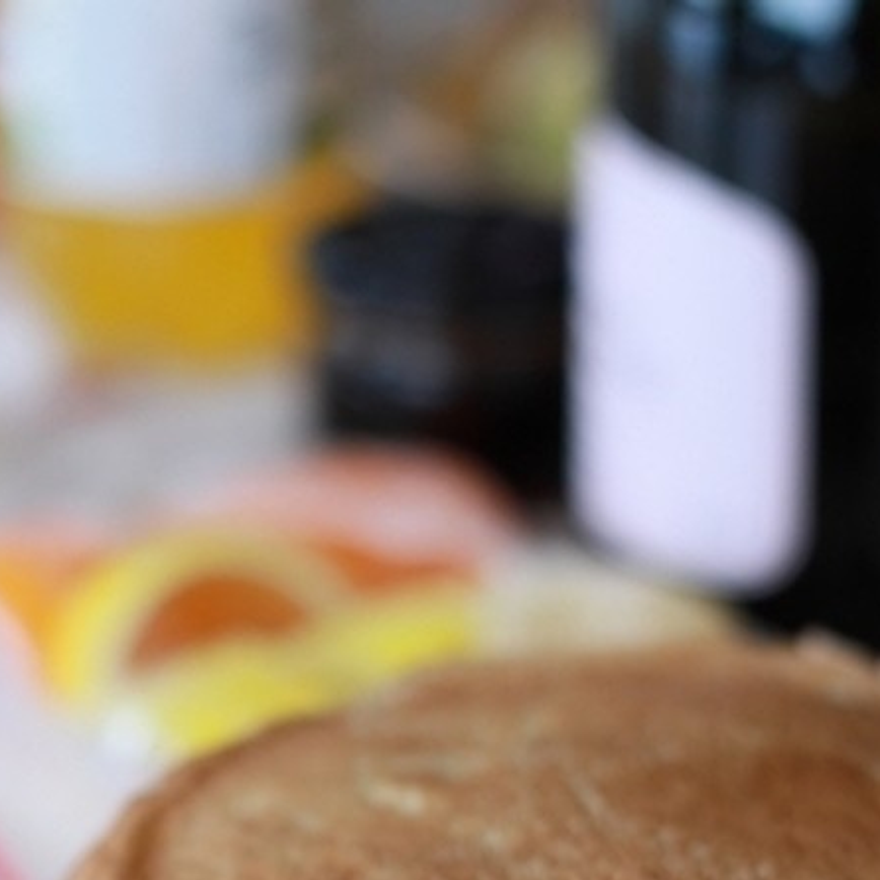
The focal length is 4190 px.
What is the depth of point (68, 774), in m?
0.936
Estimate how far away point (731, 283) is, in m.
0.921
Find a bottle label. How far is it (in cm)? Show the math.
Position in the image: (691, 367)
Edges: (634, 131), (725, 590)
Size in the image = √((725 - 634)² + (590 - 131)²) = 468 px
True size ≈ 10.6 cm
Distance = focal length · true size / size in the image = 4190 · 10.6 / 468 = 94.9 cm
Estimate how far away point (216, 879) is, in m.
0.720
